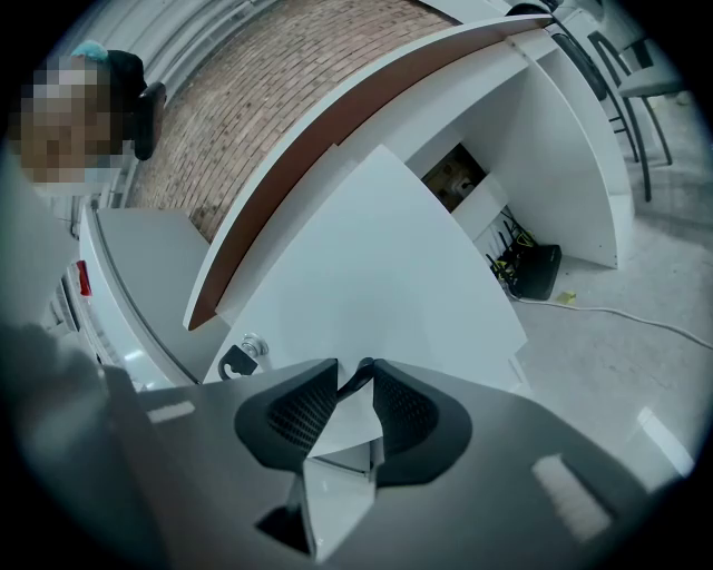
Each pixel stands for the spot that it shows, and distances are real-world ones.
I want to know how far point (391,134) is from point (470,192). About 26.9 inches
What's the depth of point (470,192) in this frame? About 24.9 inches
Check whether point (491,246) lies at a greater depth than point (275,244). Yes
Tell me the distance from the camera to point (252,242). About 8.0 inches
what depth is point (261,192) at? About 5.6 inches
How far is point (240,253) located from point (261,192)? About 3.8 inches
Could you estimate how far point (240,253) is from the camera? About 7.7 inches
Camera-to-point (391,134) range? About 6.8 inches
